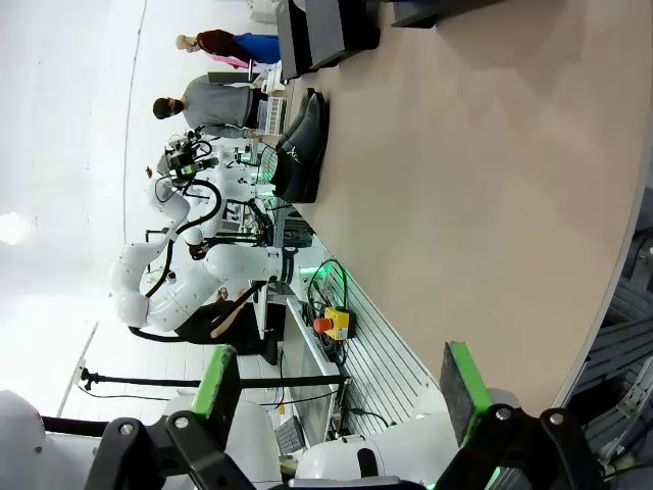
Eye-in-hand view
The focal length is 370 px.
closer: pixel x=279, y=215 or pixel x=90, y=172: pixel x=279, y=215
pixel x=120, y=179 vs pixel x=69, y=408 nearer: pixel x=69, y=408
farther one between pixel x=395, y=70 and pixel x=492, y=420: pixel x=395, y=70
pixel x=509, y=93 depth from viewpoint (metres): 0.30
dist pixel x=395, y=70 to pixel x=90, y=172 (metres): 4.52
